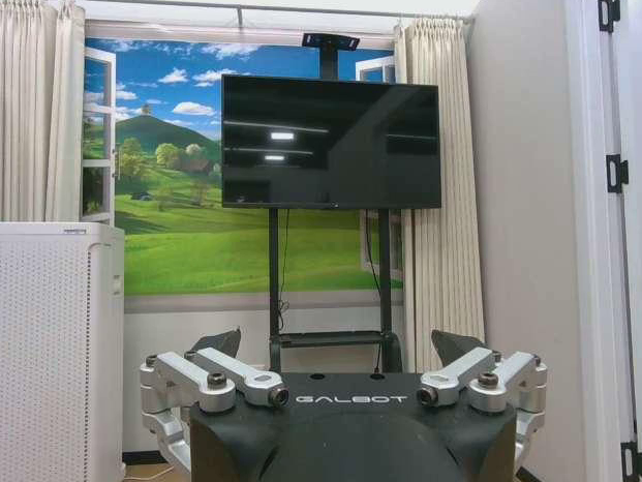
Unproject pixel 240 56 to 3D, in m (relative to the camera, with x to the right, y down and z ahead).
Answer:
(-0.394, -0.901, 1.978)

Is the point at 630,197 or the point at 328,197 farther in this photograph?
the point at 328,197

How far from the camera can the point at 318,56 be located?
2024mm

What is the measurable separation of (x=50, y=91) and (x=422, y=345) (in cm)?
199.7

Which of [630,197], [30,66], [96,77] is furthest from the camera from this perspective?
[96,77]

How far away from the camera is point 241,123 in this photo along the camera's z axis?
1684mm

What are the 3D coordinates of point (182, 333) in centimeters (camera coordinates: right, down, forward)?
(-64.5, 43.2, 187.3)

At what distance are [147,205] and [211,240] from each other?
33.9 cm

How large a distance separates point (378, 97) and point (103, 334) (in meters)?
1.45

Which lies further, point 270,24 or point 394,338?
point 270,24

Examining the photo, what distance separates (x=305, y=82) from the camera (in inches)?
67.92

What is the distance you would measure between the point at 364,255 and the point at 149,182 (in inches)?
42.51

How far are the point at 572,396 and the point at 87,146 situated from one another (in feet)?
7.33

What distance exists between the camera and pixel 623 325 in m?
1.29

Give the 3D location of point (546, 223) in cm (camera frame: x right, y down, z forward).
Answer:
(84.3, -6.3, 151.7)

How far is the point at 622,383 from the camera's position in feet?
4.17

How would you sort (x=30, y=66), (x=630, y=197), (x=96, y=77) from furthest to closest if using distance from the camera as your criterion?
1. (x=96, y=77)
2. (x=30, y=66)
3. (x=630, y=197)

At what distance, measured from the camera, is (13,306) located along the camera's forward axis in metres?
1.31

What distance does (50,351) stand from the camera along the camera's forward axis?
1317mm

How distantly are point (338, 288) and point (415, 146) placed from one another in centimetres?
74.6

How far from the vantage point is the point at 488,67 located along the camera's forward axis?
1876mm

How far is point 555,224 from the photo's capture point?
146.7 cm

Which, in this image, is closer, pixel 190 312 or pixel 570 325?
pixel 570 325
